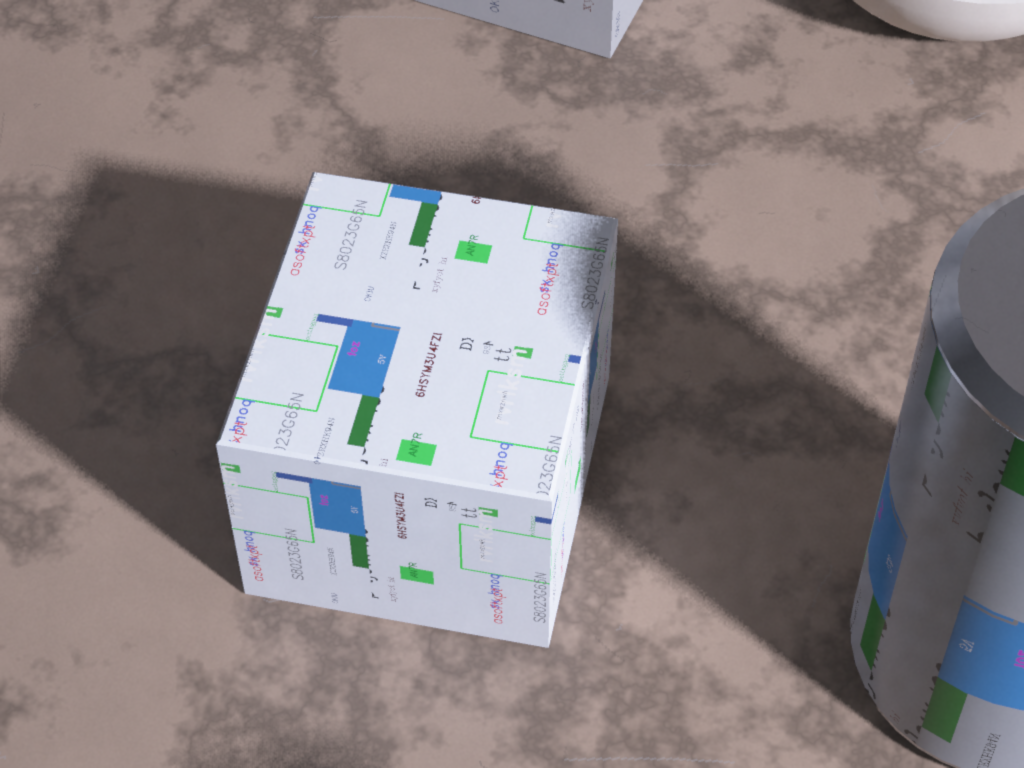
The box near (422, 407) is at a depth of 44 centimetres.
Measured from the camera, the spot at (546, 469) is 43 centimetres away.
The estimated depth of the spot at (866, 519) from the camera is 49 centimetres.
Comparing the spot at (238, 348) and the spot at (542, 428), the more distant object is the spot at (238, 348).
The segment joining the box near (422, 407) and the spot at (499, 232) has a length of 5 centimetres.
Looking through the camera, the spot at (392, 525) is about 44 centimetres away.
From the lens, the spot at (499, 232) is about 46 centimetres away.
